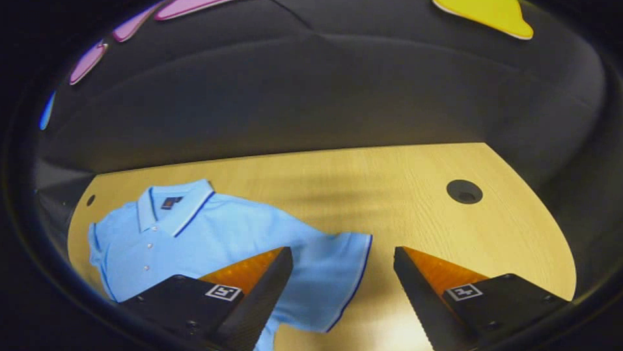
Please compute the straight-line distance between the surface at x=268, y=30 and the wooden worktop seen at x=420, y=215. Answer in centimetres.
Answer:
about 28.4 centimetres
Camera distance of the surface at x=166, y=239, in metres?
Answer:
about 0.217 metres
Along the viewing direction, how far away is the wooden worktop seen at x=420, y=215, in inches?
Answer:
about 8.3 inches
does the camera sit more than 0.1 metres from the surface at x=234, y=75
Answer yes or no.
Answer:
yes
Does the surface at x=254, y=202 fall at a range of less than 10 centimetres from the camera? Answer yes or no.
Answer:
no
